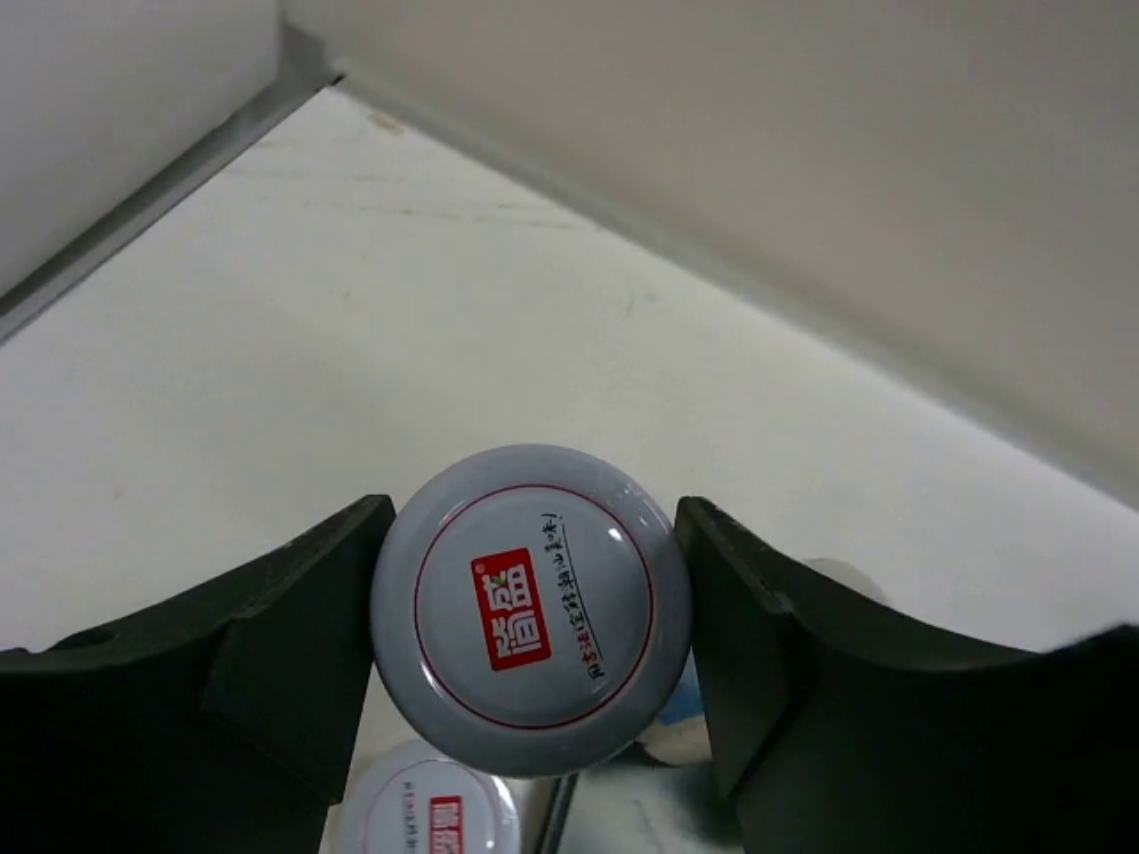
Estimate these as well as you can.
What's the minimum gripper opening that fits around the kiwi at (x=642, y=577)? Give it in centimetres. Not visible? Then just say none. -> none
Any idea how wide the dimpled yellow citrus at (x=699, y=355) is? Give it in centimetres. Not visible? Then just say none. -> none
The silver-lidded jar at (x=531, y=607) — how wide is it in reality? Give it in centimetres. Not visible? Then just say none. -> Edge to edge, the silver-lidded jar at (x=531, y=607) spans 6.0 cm.
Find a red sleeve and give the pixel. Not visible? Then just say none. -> none
